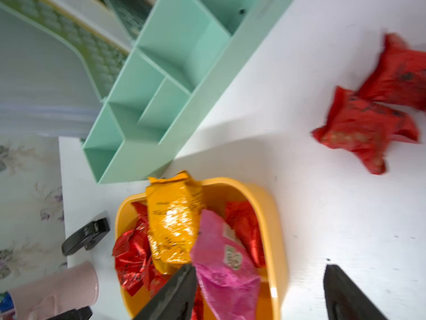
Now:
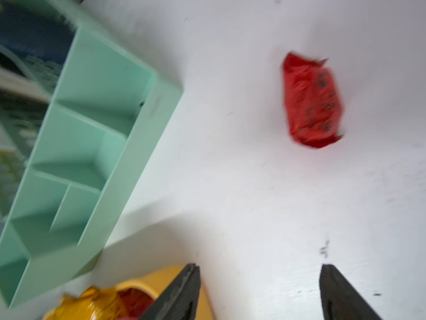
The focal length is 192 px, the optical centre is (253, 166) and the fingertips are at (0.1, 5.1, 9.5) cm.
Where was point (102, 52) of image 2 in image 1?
out of view
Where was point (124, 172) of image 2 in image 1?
[215, 79]
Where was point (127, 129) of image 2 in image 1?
[232, 28]
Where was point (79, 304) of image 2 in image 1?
[170, 185]
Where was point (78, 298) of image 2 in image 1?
[169, 180]
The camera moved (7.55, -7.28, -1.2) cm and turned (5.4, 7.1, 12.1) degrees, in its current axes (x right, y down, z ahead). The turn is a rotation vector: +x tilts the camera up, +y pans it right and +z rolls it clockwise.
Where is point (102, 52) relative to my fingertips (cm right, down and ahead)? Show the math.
In image 1: out of view, so can't triangulate
Estimated depth ≈ 21.0 cm
Right of the camera ≈ -16.6 cm
Down from the camera ≈ -11.6 cm
From the fingertips = (right, down, depth) - fingertips = (-16.6, -11.6, 21.0) - (0.1, 5.1, 9.5) = (-16.7, -16.7, 11.5) cm
If I closed now, would that point be between the fingertips? no
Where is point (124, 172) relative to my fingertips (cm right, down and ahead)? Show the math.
In image 1: (215, 79)
Lens distortion: small, but non-square pixels can throw off triangulation
Estimated depth ≈ 25.6 cm
Right of the camera = (x - centre x) · depth / focal length = (124 - 253) · 25.6 / 192 = -17.2 cm
Down from the camera = (y - centre y) · depth / focal length = (172 - 166) · 25.6 / 192 = 0.8 cm
From the fingertips = (right, down, depth) - fingertips = (-17.2, 0.8, 25.6) - (0.1, 5.1, 9.5) = (-17.3, -4.3, 16.1) cm
If I closed now, would that point be between the fingertips? no
